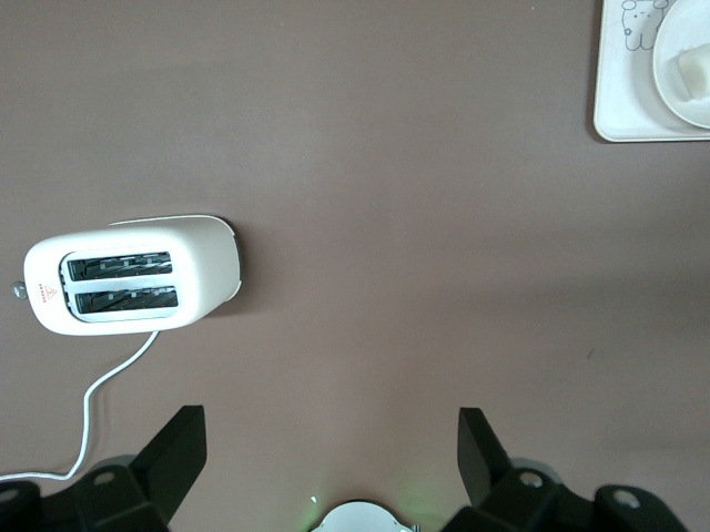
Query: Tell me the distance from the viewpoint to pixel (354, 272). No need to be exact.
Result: 0.66 meters, roughly.
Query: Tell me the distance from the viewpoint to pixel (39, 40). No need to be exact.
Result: 0.61 meters, roughly.
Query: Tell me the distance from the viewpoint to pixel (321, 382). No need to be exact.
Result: 0.70 meters, roughly.
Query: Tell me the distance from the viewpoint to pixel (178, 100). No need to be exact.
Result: 0.62 meters, roughly.
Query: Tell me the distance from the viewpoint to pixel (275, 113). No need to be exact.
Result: 0.62 meters, roughly.
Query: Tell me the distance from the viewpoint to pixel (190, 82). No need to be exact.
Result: 0.62 meters, roughly.
